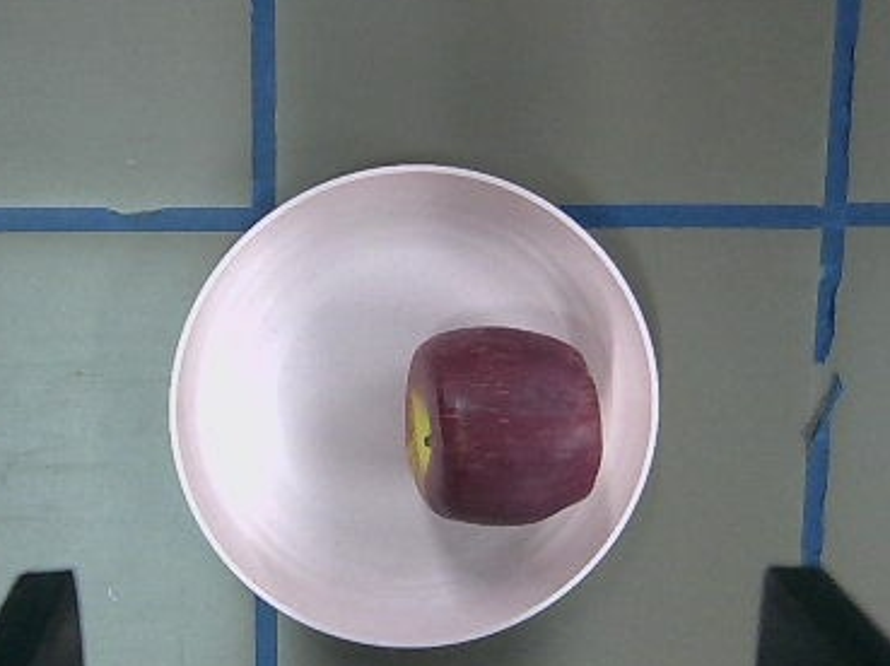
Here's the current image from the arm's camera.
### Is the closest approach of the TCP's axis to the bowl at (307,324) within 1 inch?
No

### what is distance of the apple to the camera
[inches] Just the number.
16

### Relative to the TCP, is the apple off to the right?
Yes

